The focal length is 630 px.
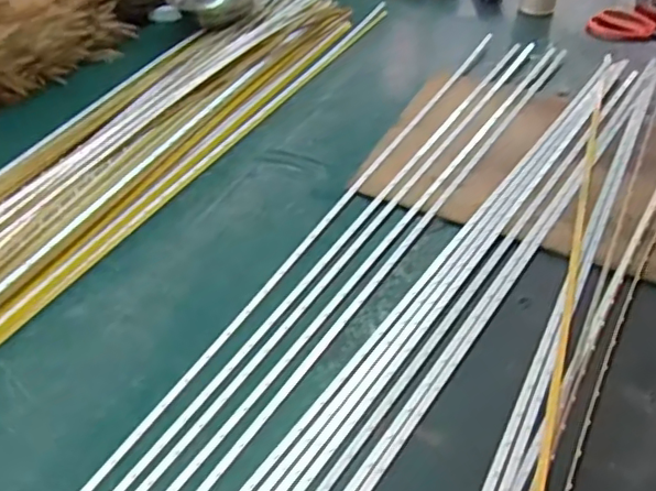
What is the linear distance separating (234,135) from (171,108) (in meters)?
0.07

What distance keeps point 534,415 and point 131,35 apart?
719 millimetres

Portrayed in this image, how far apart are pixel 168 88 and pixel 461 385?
1.613ft

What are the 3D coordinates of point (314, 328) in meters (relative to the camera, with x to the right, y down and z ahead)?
(-0.011, 0.064, 0.484)

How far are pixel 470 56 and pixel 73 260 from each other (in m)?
0.53

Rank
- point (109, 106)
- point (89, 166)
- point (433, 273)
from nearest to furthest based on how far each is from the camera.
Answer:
point (433, 273) → point (89, 166) → point (109, 106)

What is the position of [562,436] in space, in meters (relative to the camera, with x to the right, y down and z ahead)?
(0.154, 0.125, 0.412)

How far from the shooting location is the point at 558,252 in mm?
547

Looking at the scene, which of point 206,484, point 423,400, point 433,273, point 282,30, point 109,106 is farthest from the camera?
point 282,30

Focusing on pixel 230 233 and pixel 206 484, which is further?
pixel 230 233

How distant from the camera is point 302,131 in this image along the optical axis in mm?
709

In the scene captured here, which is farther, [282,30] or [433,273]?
[282,30]

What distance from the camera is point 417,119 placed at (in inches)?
27.47

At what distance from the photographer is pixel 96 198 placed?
0.59m

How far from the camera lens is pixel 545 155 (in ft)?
2.10

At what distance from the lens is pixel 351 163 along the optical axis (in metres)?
0.65

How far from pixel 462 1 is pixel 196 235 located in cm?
61.9

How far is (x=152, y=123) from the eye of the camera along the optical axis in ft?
2.20

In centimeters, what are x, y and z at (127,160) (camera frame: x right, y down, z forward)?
(-20.0, -8.4, 63.1)

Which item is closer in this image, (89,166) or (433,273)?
(433,273)

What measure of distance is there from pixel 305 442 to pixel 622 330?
0.25 meters

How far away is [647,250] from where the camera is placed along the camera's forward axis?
533mm

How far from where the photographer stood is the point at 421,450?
41.2 centimetres
